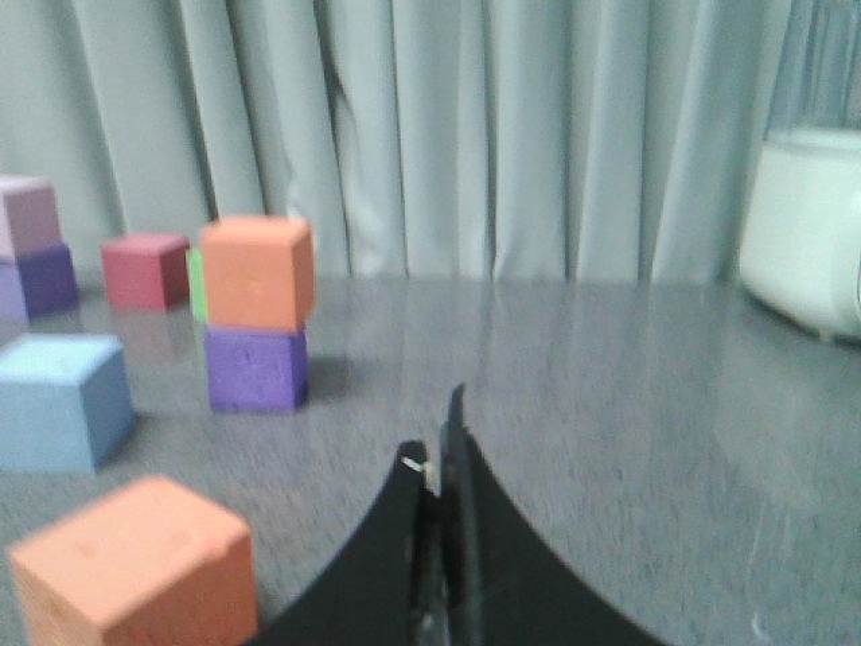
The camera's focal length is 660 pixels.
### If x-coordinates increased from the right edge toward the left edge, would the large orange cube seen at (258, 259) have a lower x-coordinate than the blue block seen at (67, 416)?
yes

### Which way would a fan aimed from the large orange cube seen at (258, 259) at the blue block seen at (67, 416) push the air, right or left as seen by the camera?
left

